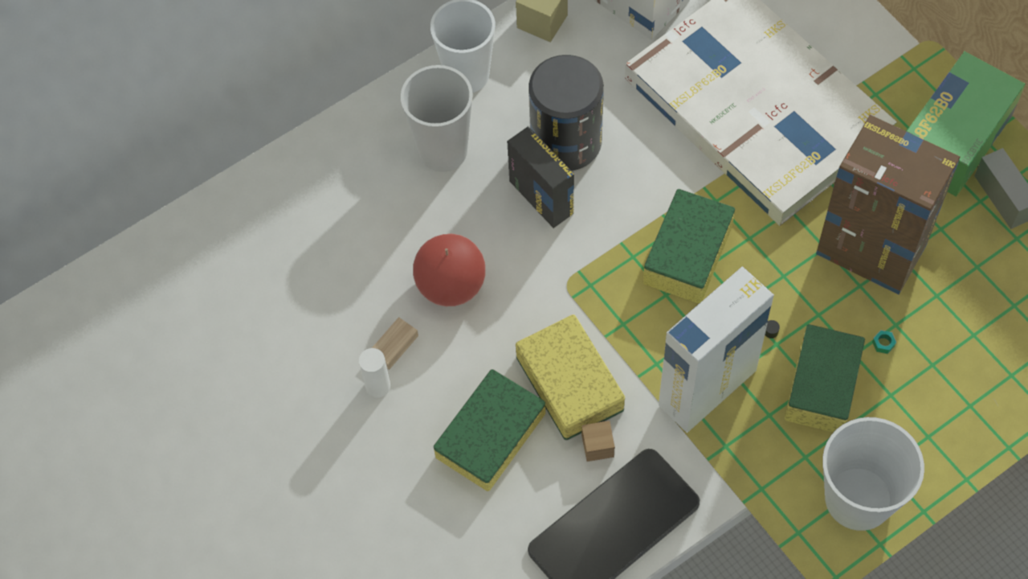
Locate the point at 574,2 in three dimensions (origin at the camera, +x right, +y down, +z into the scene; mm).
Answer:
(65, -310, 1910)

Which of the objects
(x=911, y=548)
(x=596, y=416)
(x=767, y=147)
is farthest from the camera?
(x=911, y=548)

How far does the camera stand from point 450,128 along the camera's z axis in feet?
5.68

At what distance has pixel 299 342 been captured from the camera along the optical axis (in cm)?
173.9

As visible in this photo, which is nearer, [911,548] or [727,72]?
[727,72]

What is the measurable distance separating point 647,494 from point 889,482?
0.736ft

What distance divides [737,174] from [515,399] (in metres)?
0.33

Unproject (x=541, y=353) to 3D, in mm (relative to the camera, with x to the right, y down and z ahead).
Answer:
(26, 61, 1689)

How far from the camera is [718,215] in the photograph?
1.74 metres

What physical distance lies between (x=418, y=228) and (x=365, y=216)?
5.7 centimetres

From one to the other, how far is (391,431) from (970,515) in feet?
3.92

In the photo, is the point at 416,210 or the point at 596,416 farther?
the point at 416,210

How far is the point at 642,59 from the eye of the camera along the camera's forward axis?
1.84m

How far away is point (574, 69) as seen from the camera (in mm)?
1740

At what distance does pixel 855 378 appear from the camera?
1.66m

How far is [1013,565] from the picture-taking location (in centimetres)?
254.0

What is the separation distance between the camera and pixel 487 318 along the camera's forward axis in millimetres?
1744
